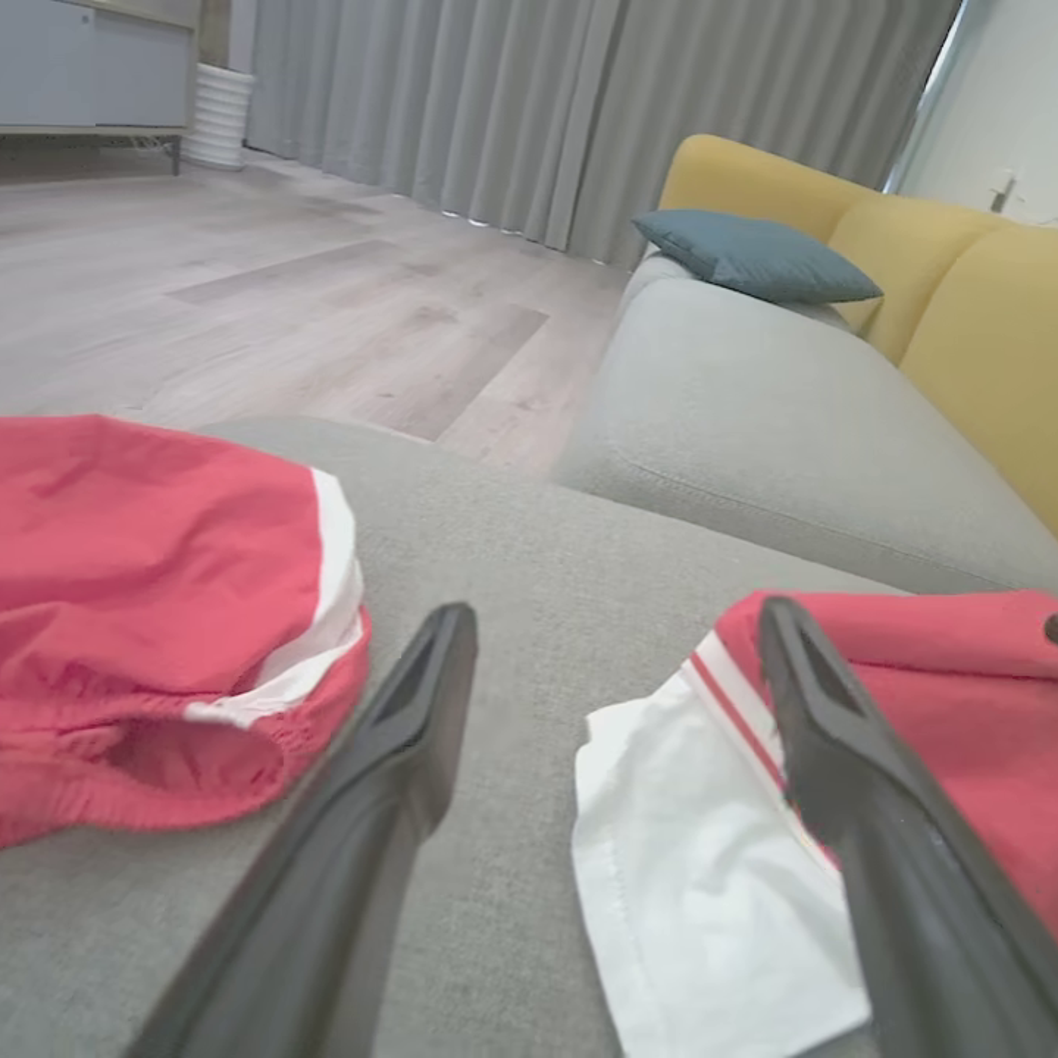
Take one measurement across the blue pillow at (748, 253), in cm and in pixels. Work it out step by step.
Physical size ~ 65.7 cm
Opposite edges: (635, 217), (881, 296)
Size in the image = sqrt((881 - 635)**2 + (296 - 217)**2) = 258 px
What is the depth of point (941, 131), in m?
2.793
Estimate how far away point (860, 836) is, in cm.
7.1
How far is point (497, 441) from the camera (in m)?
1.415
